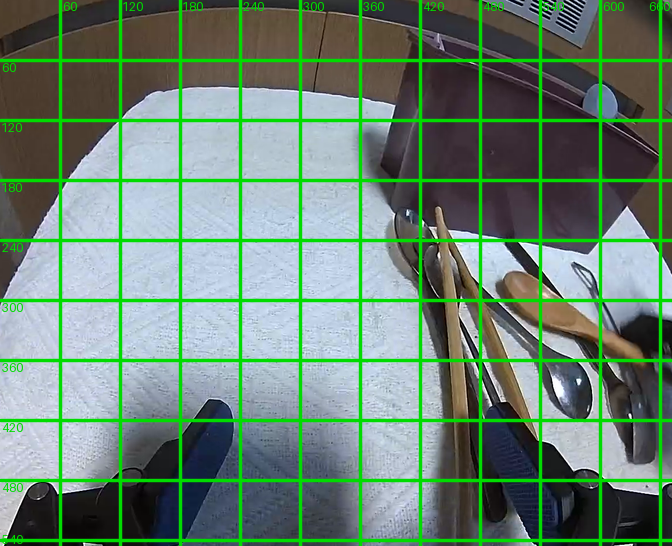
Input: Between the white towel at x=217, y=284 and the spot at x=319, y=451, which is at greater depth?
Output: The white towel at x=217, y=284.
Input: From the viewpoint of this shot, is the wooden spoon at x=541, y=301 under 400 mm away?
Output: Yep.
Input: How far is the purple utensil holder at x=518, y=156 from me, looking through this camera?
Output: Approximately 172 mm.
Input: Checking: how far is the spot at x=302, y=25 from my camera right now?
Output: Approximately 296 mm.
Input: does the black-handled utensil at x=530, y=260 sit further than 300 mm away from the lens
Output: Nope.
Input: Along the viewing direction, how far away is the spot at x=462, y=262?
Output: Approximately 182 mm.
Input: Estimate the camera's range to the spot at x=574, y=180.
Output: Approximately 182 mm.
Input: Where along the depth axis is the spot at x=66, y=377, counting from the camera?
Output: Approximately 114 mm.
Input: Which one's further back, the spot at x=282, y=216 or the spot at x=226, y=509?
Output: The spot at x=282, y=216.
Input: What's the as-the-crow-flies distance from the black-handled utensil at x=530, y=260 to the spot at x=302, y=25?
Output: Approximately 304 mm.
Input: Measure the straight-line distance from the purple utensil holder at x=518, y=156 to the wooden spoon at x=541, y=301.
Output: Approximately 81 mm.
